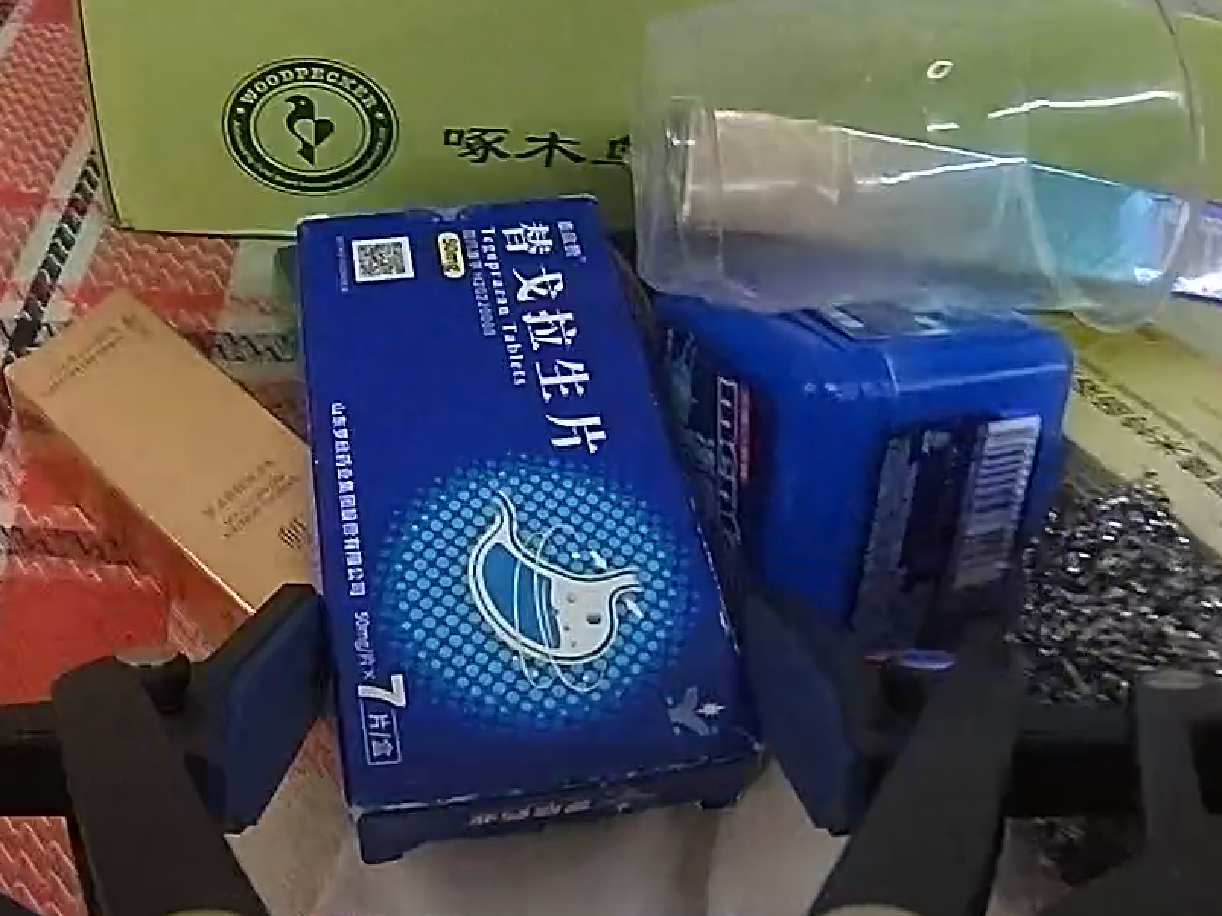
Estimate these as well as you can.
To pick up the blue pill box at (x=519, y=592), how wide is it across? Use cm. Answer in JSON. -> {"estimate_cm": 5.5}
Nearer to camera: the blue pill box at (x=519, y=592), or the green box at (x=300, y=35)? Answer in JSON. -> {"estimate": "blue pill box"}
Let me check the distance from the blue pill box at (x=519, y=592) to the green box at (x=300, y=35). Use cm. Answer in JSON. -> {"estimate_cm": 11.7}
